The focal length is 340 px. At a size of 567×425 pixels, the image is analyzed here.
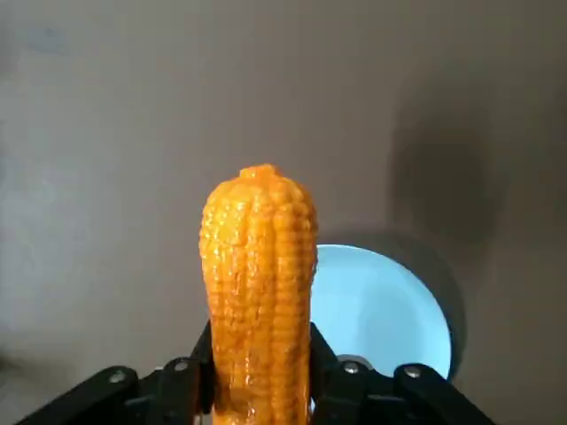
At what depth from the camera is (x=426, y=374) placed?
10.4 cm

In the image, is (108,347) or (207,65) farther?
(108,347)

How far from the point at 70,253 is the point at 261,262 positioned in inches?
8.52

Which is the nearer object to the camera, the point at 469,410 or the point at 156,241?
the point at 469,410

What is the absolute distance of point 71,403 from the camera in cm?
8.8

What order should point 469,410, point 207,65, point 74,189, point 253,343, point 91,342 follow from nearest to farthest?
1. point 469,410
2. point 253,343
3. point 207,65
4. point 74,189
5. point 91,342

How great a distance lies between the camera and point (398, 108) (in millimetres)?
231

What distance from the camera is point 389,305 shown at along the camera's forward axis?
259 mm

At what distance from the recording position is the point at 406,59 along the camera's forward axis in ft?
0.74

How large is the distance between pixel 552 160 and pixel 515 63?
72 millimetres

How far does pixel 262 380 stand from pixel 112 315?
0.673 feet

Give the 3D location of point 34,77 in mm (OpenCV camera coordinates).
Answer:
(-172, -94, 233)

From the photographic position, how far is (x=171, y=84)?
23.2 centimetres

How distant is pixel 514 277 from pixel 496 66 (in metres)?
0.15

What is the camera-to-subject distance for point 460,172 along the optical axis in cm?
23.9

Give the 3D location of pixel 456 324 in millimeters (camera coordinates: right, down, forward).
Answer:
(133, 86, 264)

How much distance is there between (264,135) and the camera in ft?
0.78

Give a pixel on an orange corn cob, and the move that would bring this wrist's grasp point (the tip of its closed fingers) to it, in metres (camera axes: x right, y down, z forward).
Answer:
[260,293], offset (0.001, -0.029, -0.043)
